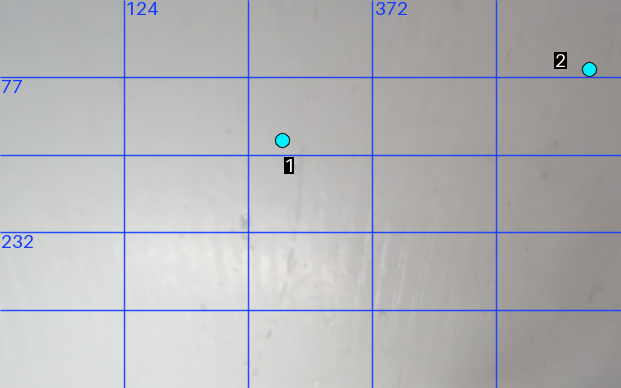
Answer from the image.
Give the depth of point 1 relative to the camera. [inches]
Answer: 3
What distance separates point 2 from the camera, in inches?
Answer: 3
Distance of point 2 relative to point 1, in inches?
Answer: 2
